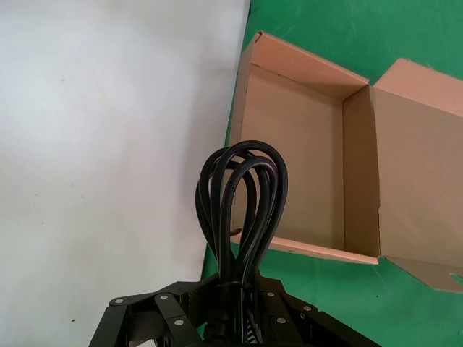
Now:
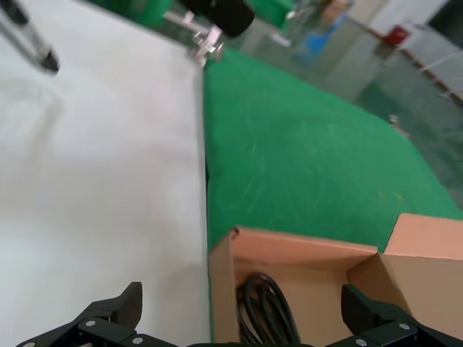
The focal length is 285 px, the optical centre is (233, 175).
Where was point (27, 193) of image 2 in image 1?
out of view
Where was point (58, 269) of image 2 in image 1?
[145, 45]
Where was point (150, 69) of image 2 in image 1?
out of view
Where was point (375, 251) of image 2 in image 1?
[367, 82]
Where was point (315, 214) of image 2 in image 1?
[334, 58]
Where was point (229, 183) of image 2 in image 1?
[266, 18]
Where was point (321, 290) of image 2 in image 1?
[318, 106]
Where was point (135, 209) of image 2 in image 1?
[193, 22]
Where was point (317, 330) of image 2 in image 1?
[306, 125]
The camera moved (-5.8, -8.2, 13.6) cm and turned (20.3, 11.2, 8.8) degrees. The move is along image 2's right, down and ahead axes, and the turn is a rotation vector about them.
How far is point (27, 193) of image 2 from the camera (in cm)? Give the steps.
Match in image 1: out of view, so can't triangulate
Depth by eye ~ 23.1 cm
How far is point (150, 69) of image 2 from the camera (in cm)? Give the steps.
Match in image 1: out of view, so can't triangulate
Depth by eye ~ 42.9 cm
